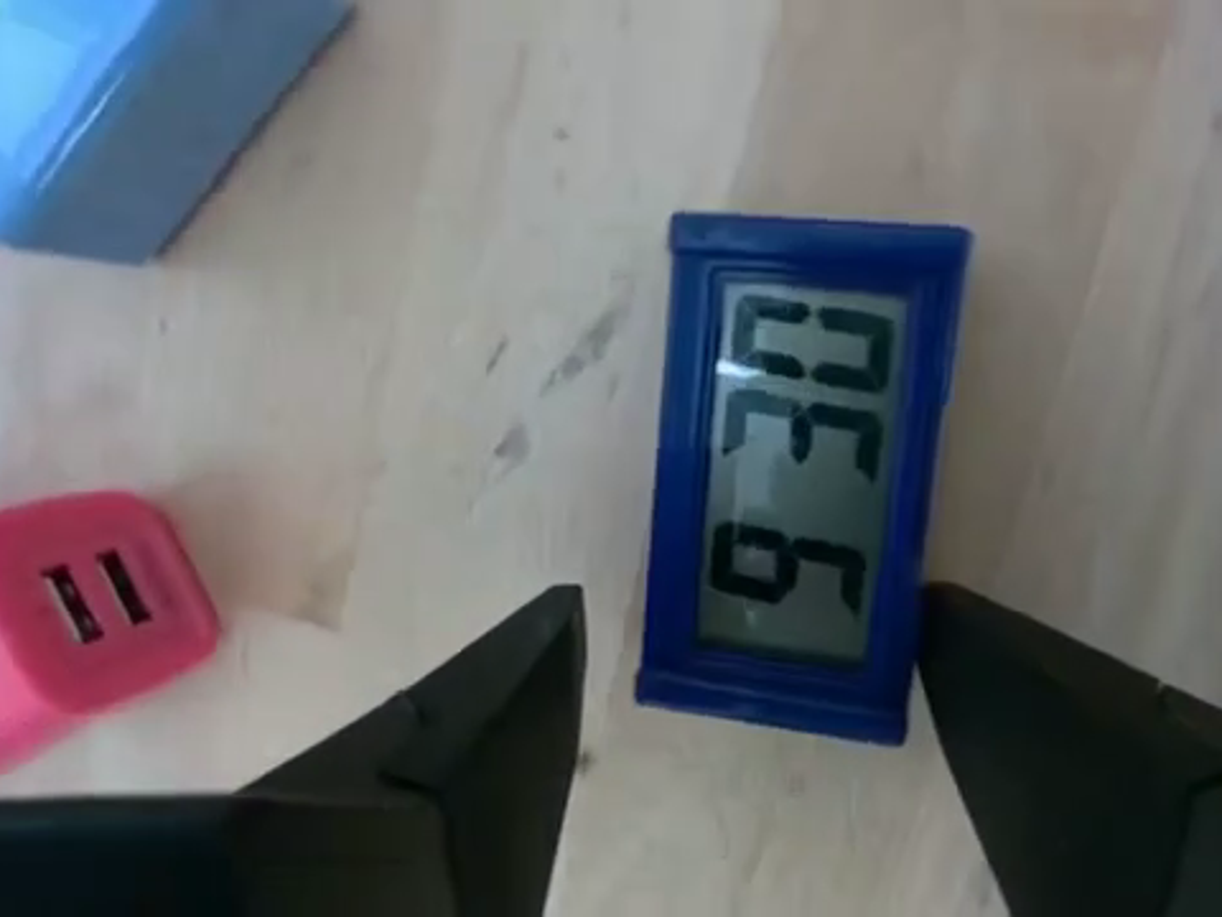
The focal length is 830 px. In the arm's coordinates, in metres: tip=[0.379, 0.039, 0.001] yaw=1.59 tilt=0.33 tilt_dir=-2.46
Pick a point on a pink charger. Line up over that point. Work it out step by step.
Pink charger: pixel (26, 676)
Going straight down, the gripper lands at: (747, 610)
Error right in the picture ≈ -0.094 m
Error up in the picture ≈ -0.009 m
Picture right, in the arm's axes = (cos(yaw), sin(yaw)) = (cos(1.59), sin(1.59)) = (-0.019, 1.000)
Picture up, in the arm's axes = (-sin(yaw), cos(yaw)) = (-1.000, -0.019)
Move = error right × picture right + error up × picture up = -0.094 × (-0.019, 1.000) + (-0.009) × (-1.000, -0.019) = (0.011, -0.094) m
Target = tip + move = (0.379, 0.039) + (0.011, -0.094) = (0.390, -0.055) m
Distance to move = √(0.011² + (-0.094)²) = 0.095 m
Lined up before moving (within 0.02 m)? 0.095 ≥ 0.02, so no
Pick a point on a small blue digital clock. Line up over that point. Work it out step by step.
Small blue digital clock: pixel (805, 472)
Going straight down, the gripper lands at: (747, 610)
Error right in the picture ≈ 0.008 m
Error up in the picture ≈ 0.019 m
Picture right, in the arm's axes = (cos(yaw), sin(yaw)) = (cos(1.59), sin(1.59)) = (-0.019, 1.000)
Picture up, in the arm's axes = (-sin(yaw), cos(yaw)) = (-1.000, -0.019)
Move = error right × picture right + error up × picture up = 0.008 × (-0.019, 1.000) + 0.019 × (-1.000, -0.019) = (-0.019, 0.008) m
Target = tip + move = (0.379, 0.039) + (-0.019, 0.008) = (0.360, 0.047) m
Distance to move = √((-0.019)² + 0.008²) = 0.021 m
Lined up before moving (within 0.02 m)? 0.021 ≥ 0.02, so no
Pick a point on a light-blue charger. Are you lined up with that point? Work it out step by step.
Light-blue charger: pixel (105, 103)
Going straight down, the gripper lands at: (747, 610)
Error right in the picture ≈ -0.083 m
Error up in the picture ≈ 0.068 m
Picture right, in the arm's axes = (cos(yaw), sin(yaw)) = (cos(1.59), sin(1.59)) = (-0.019, 1.000)
Picture up, in the arm's axes = (-sin(yaw), cos(yaw)) = (-1.000, -0.019)
Move = error right × picture right + error up × picture up = -0.083 × (-0.019, 1.000) + 0.068 × (-1.000, -0.019) = (-0.066, -0.084) m
Target = tip + move = (0.379, 0.039) + (-0.066, -0.084) = (0.313, -0.045) m
Distance to move = √((-0.066)² + (-0.084)²) = 0.107 m
Lined up (within 0.02 m)? 0.107 ≥ 0.02, so no
